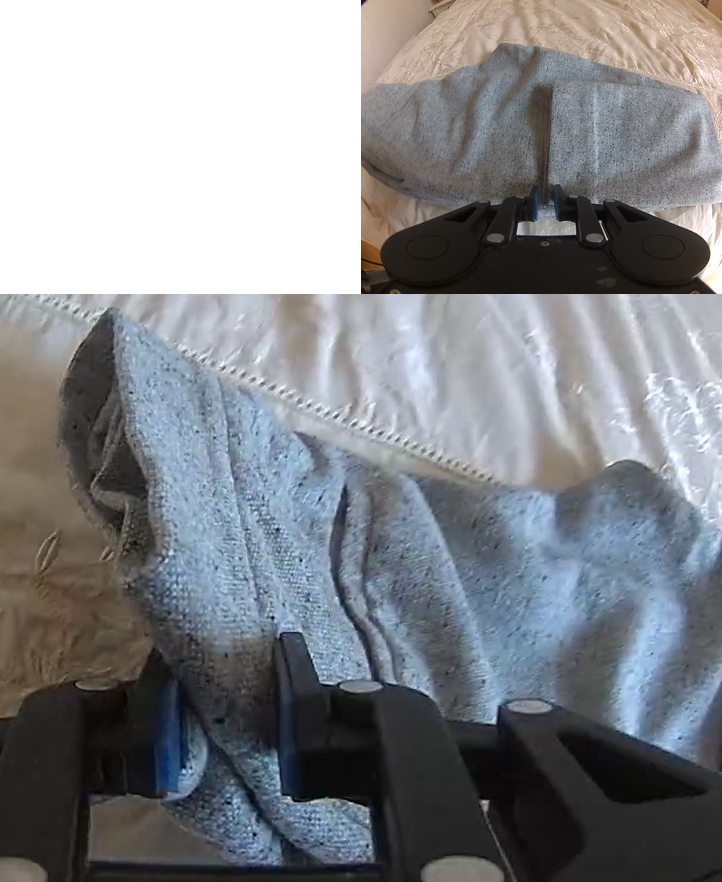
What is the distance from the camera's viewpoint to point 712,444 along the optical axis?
1.556 feet

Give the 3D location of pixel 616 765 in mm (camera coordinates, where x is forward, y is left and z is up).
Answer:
(91, -32, -22)

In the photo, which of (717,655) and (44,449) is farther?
(717,655)

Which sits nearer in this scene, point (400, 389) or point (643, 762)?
point (643, 762)

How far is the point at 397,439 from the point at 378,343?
56mm

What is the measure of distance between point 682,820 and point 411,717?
3.9cm

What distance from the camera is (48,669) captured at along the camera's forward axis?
0.784ft

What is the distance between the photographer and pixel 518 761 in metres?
0.093

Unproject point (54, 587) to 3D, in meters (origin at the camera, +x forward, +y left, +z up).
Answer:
(0.250, 0.104, -0.002)

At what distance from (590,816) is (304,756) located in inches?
1.68

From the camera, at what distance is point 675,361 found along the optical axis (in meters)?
0.492

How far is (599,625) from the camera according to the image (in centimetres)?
34.5

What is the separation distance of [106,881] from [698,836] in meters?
0.056

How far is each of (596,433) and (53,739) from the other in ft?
1.279

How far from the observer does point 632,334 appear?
1.576 ft

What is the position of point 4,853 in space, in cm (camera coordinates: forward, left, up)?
(6.3, 3.1, -2.6)

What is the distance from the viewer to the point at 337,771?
104 millimetres

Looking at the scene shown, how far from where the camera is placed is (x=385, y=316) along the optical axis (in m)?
0.380

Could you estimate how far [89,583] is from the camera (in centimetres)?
25.5

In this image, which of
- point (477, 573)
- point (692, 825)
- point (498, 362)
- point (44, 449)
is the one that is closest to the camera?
point (692, 825)

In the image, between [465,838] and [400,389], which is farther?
[400,389]

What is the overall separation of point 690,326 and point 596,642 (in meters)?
0.315

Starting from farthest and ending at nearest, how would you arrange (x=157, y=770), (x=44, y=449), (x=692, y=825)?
(x=44, y=449), (x=157, y=770), (x=692, y=825)
